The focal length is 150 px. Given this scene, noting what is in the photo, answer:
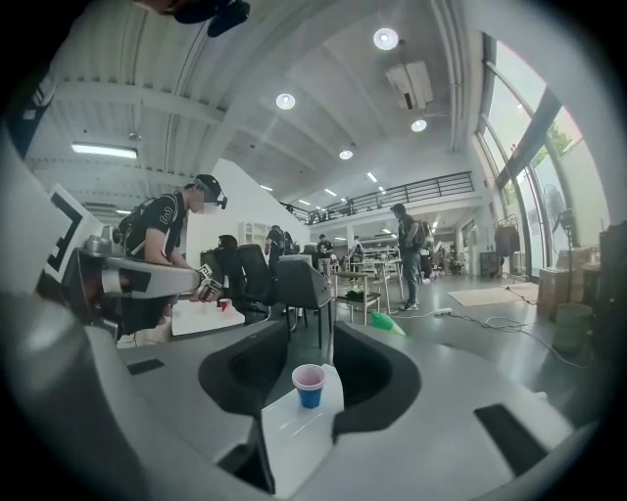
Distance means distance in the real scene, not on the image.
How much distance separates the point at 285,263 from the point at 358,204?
18.955ft

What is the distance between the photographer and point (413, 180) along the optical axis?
14.884 ft

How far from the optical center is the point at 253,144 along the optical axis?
510.6 centimetres

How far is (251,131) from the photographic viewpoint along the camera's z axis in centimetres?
446.7

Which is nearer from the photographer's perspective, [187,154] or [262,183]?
[187,154]

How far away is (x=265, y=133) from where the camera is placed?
4.69 m

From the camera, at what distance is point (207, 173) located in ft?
6.83

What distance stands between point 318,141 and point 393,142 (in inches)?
117.12

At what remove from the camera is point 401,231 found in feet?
6.69

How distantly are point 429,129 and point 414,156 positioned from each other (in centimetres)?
113.7

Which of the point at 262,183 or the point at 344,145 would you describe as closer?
the point at 344,145

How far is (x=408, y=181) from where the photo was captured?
4687mm

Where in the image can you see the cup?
(309, 385)

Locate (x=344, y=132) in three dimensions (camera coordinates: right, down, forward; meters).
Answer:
(1.212, -4.448, 4.863)

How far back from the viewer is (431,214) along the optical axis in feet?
13.90

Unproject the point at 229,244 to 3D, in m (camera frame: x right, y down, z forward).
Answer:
(-1.008, -0.033, 1.658)

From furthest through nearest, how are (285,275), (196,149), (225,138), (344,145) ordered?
(344,145) → (196,149) → (225,138) → (285,275)

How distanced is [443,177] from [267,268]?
597.6 cm
